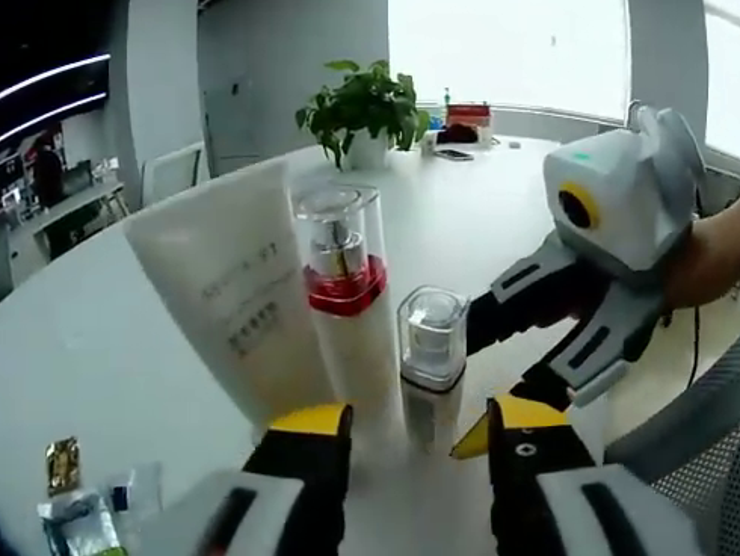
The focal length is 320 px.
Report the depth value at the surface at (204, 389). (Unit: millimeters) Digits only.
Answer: 254
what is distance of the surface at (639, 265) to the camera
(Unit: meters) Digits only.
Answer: 0.104
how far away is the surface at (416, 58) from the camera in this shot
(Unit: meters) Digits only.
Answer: 1.961
